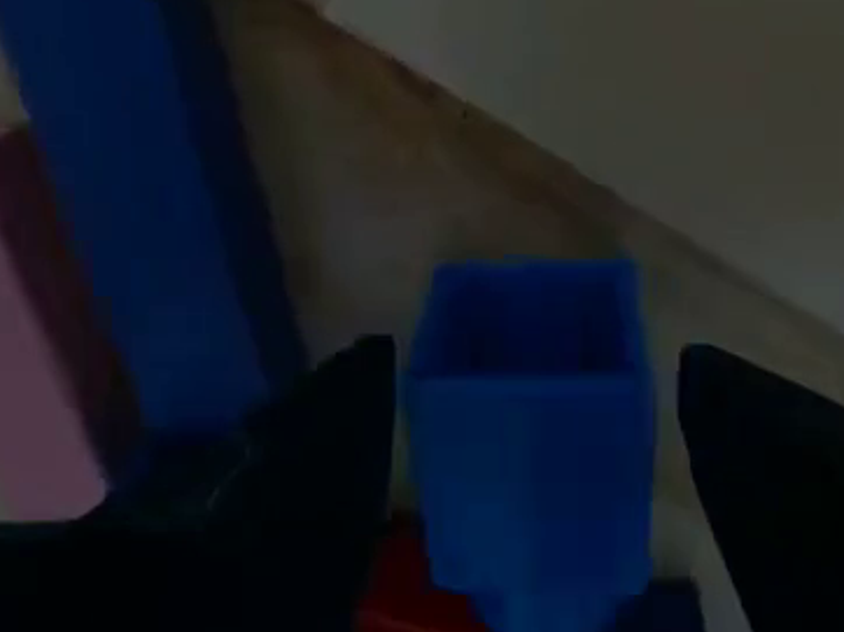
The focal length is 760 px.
Q1. Which side of the frame, left or right, would you cut away to lose the small blue plastic block seen at [523, 404] while keeping the longer blue plastic bar?
A1. right

Q2. Turn the image upside down: which of the longer blue plastic bar or the small blue plastic block seen at [523, 404] would now appear lower?
A2. the longer blue plastic bar

Q3. If the items were numbered upward starting from the bottom of the picture, which of the small blue plastic block seen at [523, 404] or the longer blue plastic bar gets the larger number?
A3. the longer blue plastic bar

Q4. With x increasing to the right across the image, is the x-coordinate of the longer blue plastic bar less than that of the small blue plastic block seen at [523, 404]?
A4. yes

